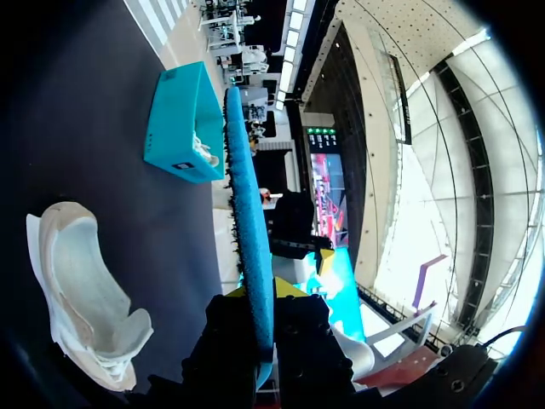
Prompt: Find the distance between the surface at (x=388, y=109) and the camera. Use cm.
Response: 433.5cm

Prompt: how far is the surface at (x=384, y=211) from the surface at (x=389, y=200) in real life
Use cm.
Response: 41.1cm

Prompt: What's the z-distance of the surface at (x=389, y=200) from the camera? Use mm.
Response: 4928mm

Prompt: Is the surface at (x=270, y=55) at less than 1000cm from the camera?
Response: Yes

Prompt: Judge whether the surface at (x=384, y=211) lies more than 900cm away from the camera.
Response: No

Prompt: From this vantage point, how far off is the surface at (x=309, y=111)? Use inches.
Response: 285.5in

